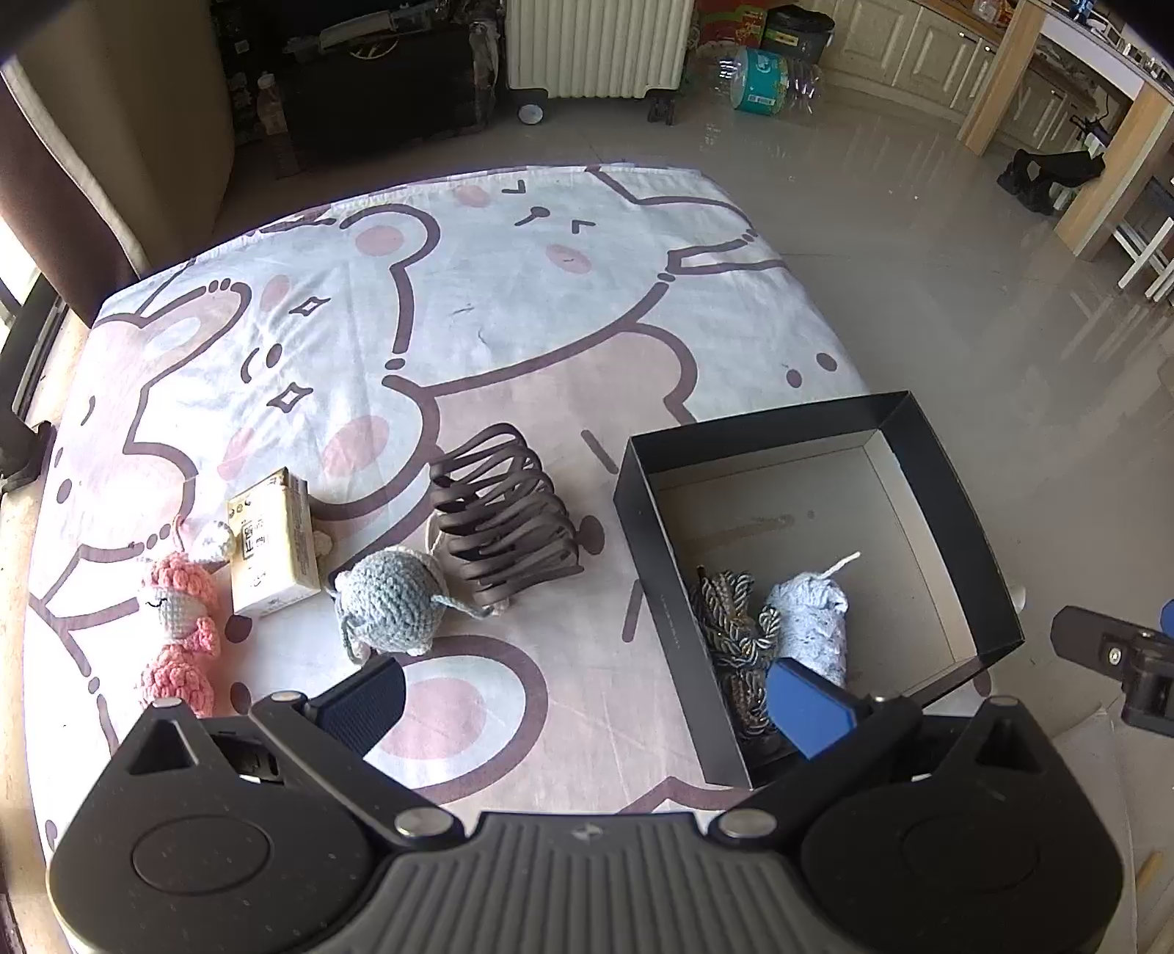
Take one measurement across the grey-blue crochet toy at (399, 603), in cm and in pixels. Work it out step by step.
Actual span ≈ 5.8 cm
Opposite edges: (370, 554), (429, 651)
Apparent span = sqrt((429 - 370)^2 + (651 - 554)^2) = 114 px
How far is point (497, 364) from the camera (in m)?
0.369
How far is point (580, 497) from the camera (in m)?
0.330
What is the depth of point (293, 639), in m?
0.284
